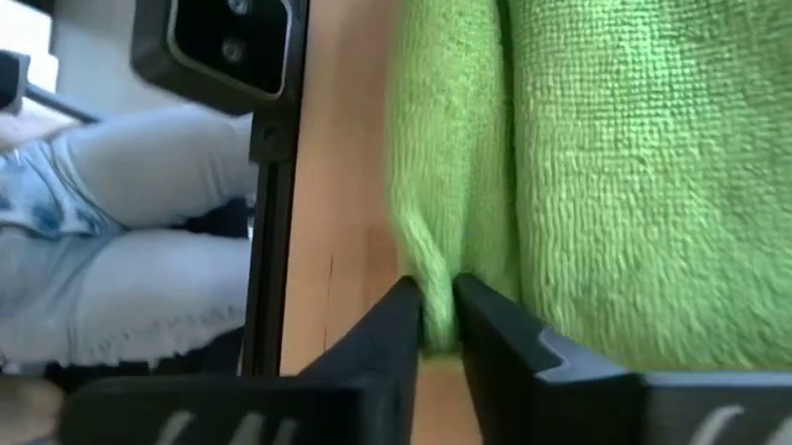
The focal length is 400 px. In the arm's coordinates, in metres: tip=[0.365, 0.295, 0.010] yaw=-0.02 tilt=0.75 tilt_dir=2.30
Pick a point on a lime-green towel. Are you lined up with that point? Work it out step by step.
Lime-green towel: at (589, 113)
Where the gripper would land if lowered straight down: (446, 291)
Offset right in the image ≈ 0.040 m
Offset up in the image ≈ 0.044 m
Image right, in the arm's axes = (cos(yaw), sin(yaw)) = (cos(-0.02), sin(-0.02)) = (1.000, -0.020)
Image up, in the arm's axes = (-sin(yaw), cos(yaw)) = (0.020, 1.000)
Move = offset right · image right + offset up · image up = 0.040 · (1.000, -0.020) + 0.044 · (0.020, 1.000) = (0.041, 0.043) m
New position = tip + move = (0.365, 0.295) + (0.041, 0.043) = (0.406, 0.338) m
Distance to move = √(0.041² + 0.043²) = 0.059 m
Lined up (within 0.02 m)? 0.059 ≥ 0.02, so no
